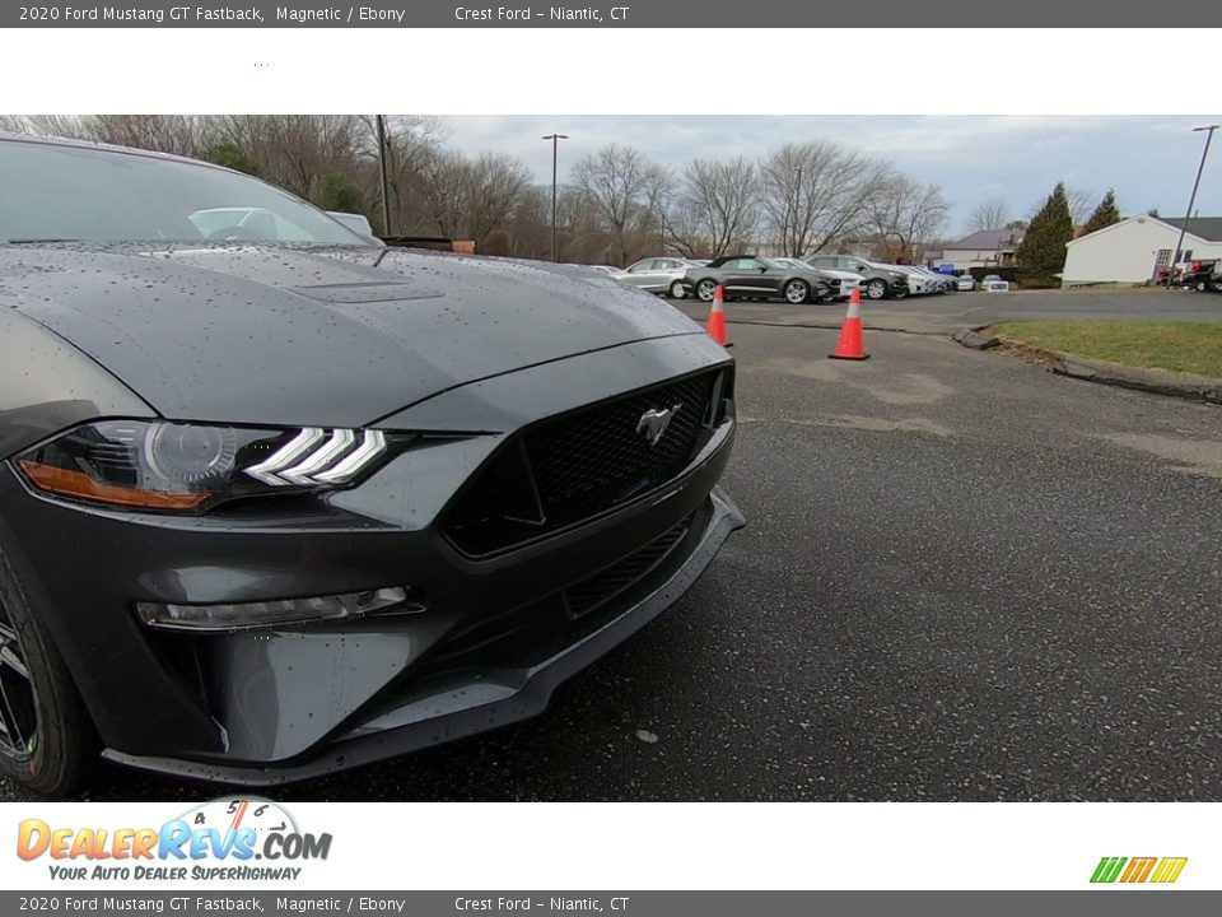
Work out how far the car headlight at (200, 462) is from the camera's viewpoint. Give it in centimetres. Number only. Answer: 116.9
